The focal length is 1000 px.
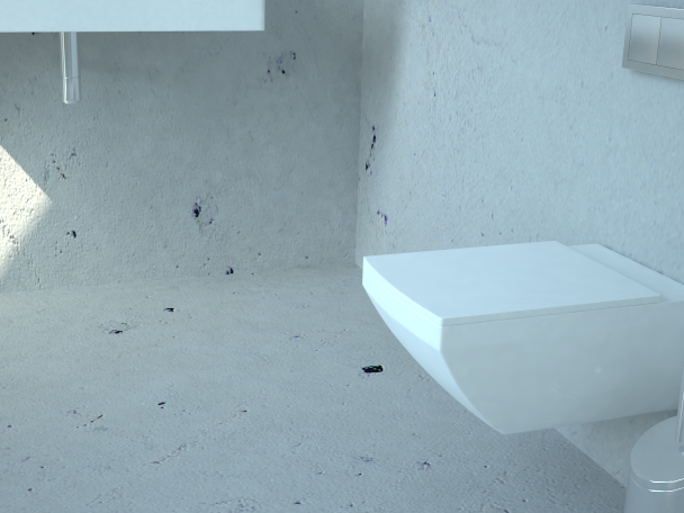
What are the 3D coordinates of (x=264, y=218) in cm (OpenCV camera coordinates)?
(-21, -10, 272)

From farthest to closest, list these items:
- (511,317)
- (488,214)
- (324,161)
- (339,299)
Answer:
(324,161) > (339,299) > (488,214) > (511,317)

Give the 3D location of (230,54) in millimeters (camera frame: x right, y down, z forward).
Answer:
(-289, -521, 2552)

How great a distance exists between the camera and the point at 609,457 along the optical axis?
1750 mm

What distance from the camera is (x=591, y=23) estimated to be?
1690 mm

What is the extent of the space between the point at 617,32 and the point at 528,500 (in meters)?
0.78

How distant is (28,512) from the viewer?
62.0 inches

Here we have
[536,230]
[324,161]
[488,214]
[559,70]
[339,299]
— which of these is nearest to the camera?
[559,70]

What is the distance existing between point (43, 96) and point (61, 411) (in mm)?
880

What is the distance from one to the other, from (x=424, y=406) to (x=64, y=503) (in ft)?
2.37

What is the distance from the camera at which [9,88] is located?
2.39 m

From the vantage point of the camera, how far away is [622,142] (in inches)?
64.4

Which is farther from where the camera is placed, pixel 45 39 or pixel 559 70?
pixel 45 39

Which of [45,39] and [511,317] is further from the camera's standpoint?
[45,39]

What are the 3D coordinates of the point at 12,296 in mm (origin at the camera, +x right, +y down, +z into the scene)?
(-833, 101, 2508)

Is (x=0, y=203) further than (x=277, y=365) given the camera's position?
Yes

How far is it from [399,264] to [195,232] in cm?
122

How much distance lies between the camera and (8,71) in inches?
93.6

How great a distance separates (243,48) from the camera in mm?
2561

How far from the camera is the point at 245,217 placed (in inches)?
106

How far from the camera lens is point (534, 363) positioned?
1404mm

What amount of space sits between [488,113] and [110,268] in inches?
44.0

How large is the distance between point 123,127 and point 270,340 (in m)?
0.69
